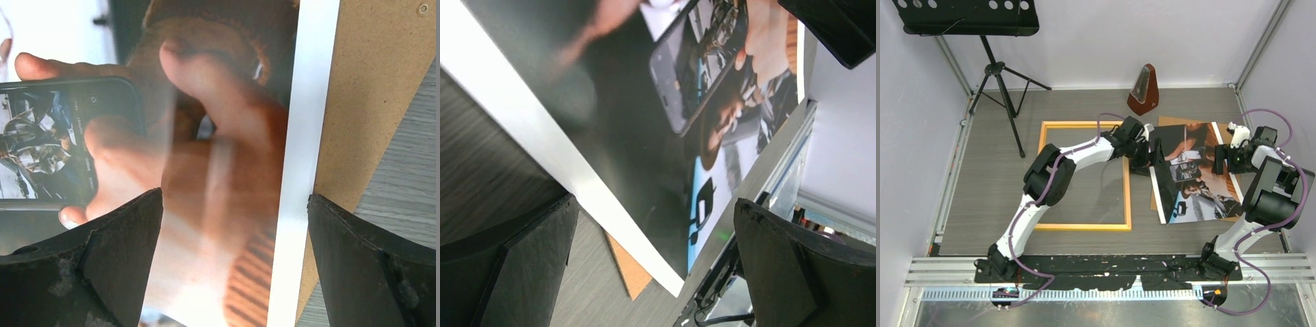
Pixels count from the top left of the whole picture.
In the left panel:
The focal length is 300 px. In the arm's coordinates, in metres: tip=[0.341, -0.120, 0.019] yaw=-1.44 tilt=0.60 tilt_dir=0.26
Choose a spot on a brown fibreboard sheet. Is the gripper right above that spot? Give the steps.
Brown fibreboard sheet: pixel (363, 102)
Spot straight below the gripper: (233, 191)
Error right in the image ≈ 0.061 m
Error up in the image ≈ 0.048 m
Image right, in the arm's axes = (cos(yaw), sin(yaw)) = (cos(-1.44), sin(-1.44)) = (0.130, -0.991)
Image up, in the arm's axes = (-sin(yaw), cos(yaw)) = (0.991, 0.130)
Move = error right × image right + error up × image up = 0.061 × (0.130, -0.991) + 0.048 × (0.991, 0.130) = (0.055, -0.054) m
Goal = tip + move = (0.341, -0.120) + (0.055, -0.054) = (0.396, -0.174) m
Length of the move = √(0.055² + (-0.054)²) = 0.077 m
Lined up (within 0.02 m)? 0.077 ≥ 0.02, so no
